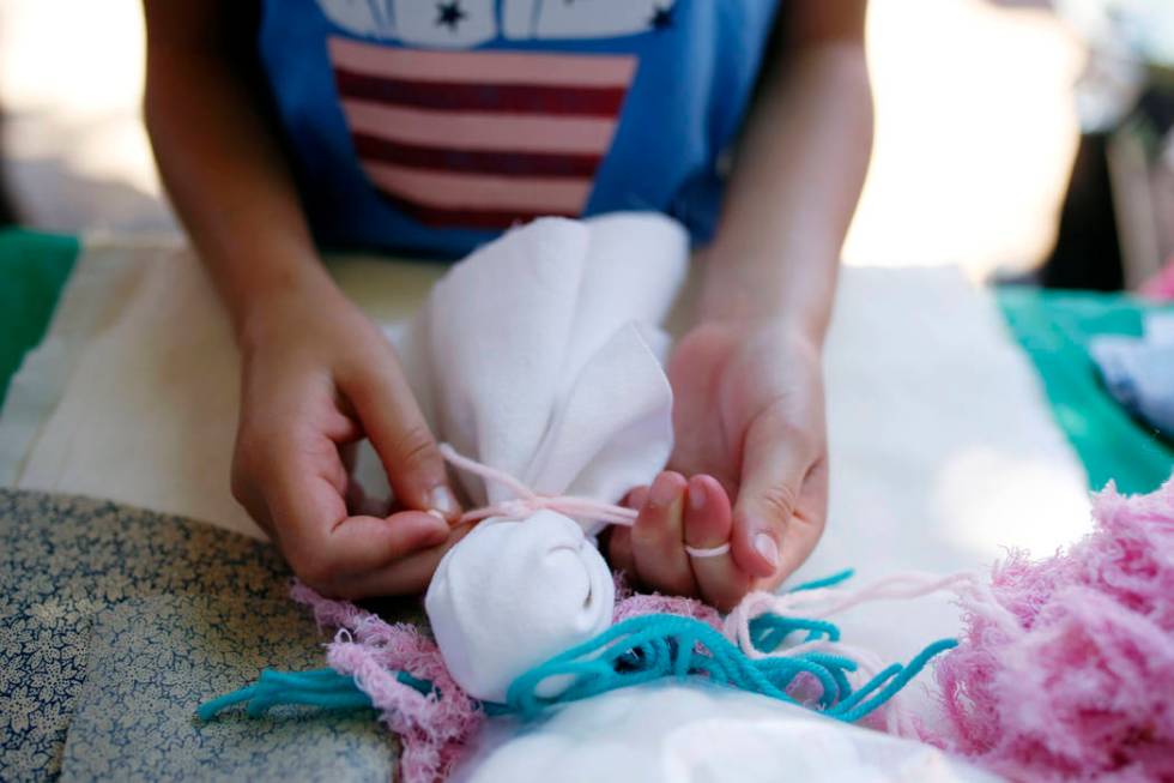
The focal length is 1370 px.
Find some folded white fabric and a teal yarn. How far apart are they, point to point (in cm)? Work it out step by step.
Folded white fabric: at (544, 422), depth ~ 41.6 cm
Teal yarn: at (628, 668), depth ~ 37.9 cm
Offset across the image ~ 7.1 cm
Depth offset = 41.6 - 37.9 = 3.7 cm
Total distance = sqrt(offset across the image**2 + depth offset**2) = sqrt(7.1**2 + 3.7**2) = 8.0 cm
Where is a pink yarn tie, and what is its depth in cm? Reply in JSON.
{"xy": [548, 501], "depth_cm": 39.9}
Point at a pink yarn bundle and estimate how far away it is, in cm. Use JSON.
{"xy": [395, 698], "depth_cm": 36.2}
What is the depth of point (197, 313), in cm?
52.2
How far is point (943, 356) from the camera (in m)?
0.530
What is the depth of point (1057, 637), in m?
0.339
